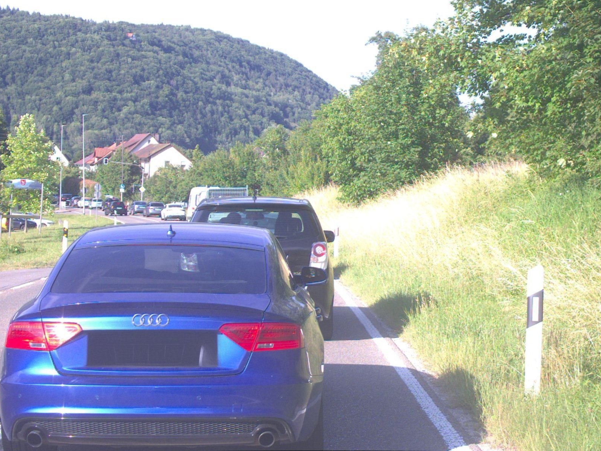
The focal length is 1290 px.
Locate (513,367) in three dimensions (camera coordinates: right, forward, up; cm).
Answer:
(175, 1059, -116)

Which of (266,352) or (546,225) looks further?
(546,225)

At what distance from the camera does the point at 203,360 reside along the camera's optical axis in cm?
678

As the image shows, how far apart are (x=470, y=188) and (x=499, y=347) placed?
3393 cm

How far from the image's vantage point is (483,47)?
89.7ft

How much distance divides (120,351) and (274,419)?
0.88m

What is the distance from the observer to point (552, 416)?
8286 mm

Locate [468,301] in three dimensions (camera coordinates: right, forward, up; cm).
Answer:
(217, 1660, -98)

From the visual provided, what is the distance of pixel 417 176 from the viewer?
57131mm

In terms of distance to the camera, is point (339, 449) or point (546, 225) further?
point (546, 225)

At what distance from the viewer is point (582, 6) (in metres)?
23.0

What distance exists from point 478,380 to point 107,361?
16.0ft

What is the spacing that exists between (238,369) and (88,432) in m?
0.81

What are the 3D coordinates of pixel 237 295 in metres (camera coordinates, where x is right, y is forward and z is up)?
(-0.33, 6.76, -0.37)

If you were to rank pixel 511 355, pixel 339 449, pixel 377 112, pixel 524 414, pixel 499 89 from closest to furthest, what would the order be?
pixel 339 449 < pixel 524 414 < pixel 511 355 < pixel 499 89 < pixel 377 112

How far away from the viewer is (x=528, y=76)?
2616cm

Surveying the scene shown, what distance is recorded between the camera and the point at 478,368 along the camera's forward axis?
35.6 ft

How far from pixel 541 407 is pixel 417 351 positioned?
513cm

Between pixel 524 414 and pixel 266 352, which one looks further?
pixel 524 414

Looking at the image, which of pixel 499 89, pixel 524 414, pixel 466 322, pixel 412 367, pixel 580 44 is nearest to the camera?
pixel 524 414

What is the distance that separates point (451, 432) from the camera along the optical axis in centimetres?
873

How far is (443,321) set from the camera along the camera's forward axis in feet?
45.1

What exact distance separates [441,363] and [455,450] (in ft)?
13.7
